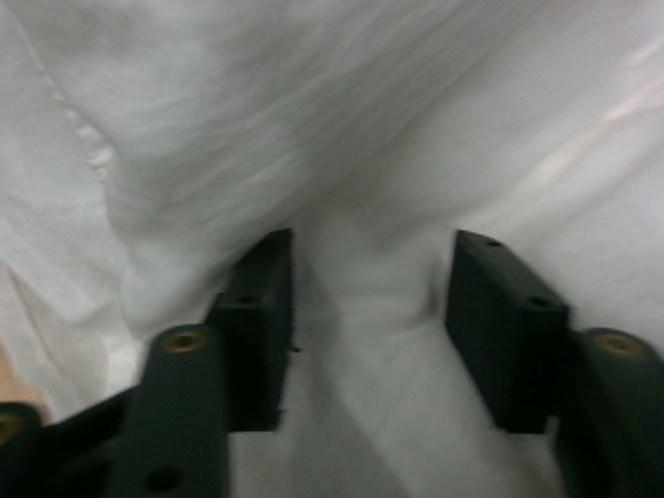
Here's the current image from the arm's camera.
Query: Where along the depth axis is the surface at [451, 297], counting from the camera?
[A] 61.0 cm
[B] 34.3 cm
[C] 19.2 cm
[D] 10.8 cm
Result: [D] 10.8 cm
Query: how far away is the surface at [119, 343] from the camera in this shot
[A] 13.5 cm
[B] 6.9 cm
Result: [A] 13.5 cm
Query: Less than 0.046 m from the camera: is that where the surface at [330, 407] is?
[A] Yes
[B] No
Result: [B] No
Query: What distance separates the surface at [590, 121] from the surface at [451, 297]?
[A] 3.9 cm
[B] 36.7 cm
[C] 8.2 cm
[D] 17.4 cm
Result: [C] 8.2 cm
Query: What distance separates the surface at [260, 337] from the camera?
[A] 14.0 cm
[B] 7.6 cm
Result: [B] 7.6 cm
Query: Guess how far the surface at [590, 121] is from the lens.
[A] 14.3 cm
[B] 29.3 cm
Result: [A] 14.3 cm
